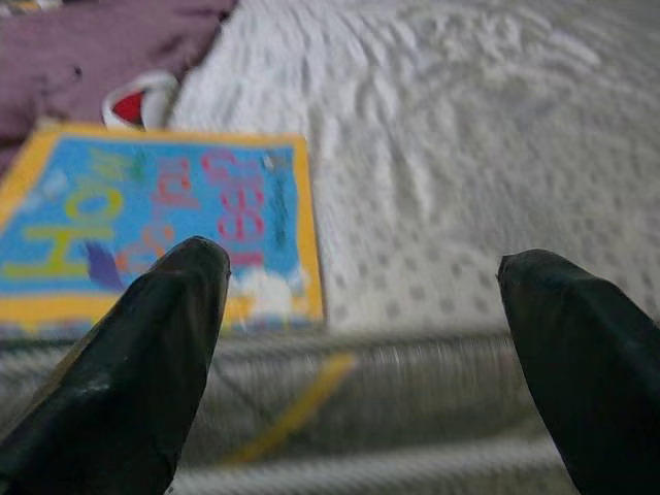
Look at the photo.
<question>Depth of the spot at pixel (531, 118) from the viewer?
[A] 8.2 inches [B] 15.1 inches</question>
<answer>[B]</answer>
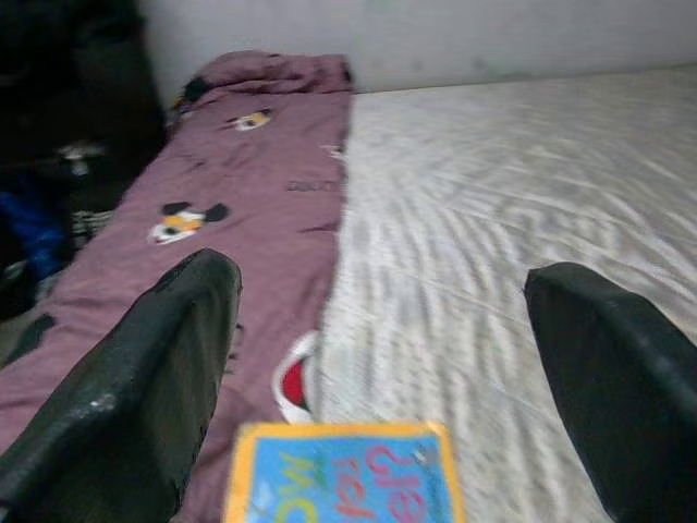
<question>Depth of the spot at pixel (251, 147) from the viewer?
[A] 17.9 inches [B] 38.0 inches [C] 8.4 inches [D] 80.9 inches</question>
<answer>[B]</answer>
